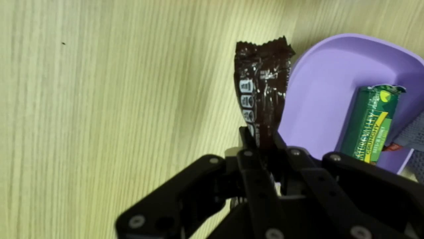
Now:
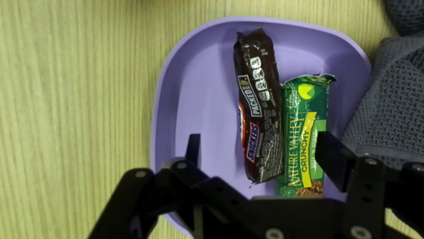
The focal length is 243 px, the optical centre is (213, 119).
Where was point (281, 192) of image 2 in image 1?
hidden
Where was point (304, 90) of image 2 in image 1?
[384, 95]
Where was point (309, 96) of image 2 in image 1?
[386, 100]
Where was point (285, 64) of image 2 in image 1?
[367, 72]
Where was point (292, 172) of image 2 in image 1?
[359, 152]
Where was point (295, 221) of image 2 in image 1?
on the gripper
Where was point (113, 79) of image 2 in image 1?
hidden
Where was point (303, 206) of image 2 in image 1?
on the gripper
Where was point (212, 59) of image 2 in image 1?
[318, 59]
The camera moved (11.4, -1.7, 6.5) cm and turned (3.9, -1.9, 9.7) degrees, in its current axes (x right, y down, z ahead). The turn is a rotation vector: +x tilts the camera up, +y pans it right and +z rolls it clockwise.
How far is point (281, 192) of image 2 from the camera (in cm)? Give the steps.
Same point in image 1: hidden, so can't triangulate
Estimated depth ≈ 20.7 cm
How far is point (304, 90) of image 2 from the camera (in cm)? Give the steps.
Same point in image 1: (384, 95)
Lens distortion: small
With the camera's turn undone = (384, 95) rotated by (-3.9, 1.9, -9.7) degrees = (390, 82)
Disparity in x = 390 − 304 = 86 px
Pixels from centre = 390 − 213 = 177 px
Depth = (focal length × move right − pixels from centre × move ahead) ÷ disparity = (243 × 11.4 − 177 × 6.5) ÷ 86 = (2770.2 − 1150.5) ÷ 86 = 1619.7 ÷ 86 = 18.8 cm
